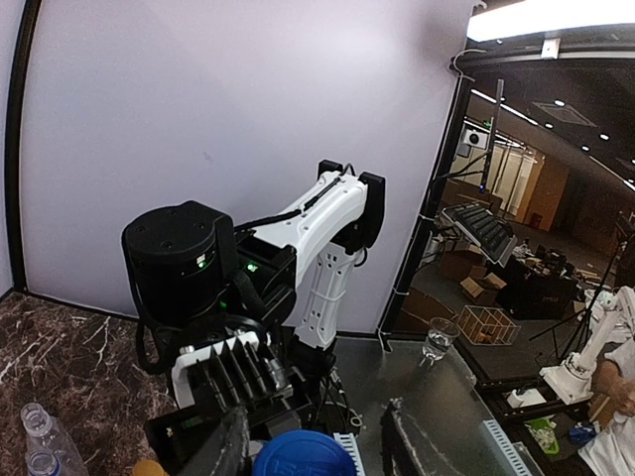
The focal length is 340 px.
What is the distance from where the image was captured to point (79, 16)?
0.510 meters

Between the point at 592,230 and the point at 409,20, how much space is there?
15.826 ft

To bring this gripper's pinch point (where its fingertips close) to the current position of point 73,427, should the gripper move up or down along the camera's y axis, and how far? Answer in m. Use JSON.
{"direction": "down", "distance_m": 0.254}

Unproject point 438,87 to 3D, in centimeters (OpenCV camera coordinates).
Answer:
(28.8, -34.0, 67.6)

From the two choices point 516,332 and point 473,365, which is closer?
point 473,365

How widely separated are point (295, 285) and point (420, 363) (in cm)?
65.8

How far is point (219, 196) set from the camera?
712 millimetres

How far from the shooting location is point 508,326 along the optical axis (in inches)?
98.77

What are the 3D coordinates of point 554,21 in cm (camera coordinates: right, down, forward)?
(34.5, -30.7, 32.3)

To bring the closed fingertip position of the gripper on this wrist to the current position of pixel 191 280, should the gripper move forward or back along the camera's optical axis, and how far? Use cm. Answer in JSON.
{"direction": "forward", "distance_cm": 10.1}

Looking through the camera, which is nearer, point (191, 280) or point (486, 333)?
point (191, 280)

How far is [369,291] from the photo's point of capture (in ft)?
2.805

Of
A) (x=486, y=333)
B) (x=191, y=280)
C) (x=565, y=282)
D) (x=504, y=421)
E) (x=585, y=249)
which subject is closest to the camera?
(x=191, y=280)

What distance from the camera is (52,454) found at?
0.622 feet

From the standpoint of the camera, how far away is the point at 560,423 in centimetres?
152.1

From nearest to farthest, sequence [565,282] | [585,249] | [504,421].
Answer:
[504,421] < [565,282] < [585,249]

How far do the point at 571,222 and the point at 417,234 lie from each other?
4.387 m

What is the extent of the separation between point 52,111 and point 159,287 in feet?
2.313

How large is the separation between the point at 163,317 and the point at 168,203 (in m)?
0.560

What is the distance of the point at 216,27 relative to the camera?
0.577 metres

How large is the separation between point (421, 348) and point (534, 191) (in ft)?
12.883

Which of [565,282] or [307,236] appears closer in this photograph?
[307,236]

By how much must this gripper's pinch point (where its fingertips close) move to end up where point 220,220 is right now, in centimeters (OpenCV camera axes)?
(-6.0, -6.6, 12.5)

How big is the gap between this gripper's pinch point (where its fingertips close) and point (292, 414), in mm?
91

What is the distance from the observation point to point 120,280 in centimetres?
75.1

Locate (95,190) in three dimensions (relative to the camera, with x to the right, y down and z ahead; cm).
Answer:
(-48.5, -11.0, 66.5)

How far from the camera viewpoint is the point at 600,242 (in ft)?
11.834
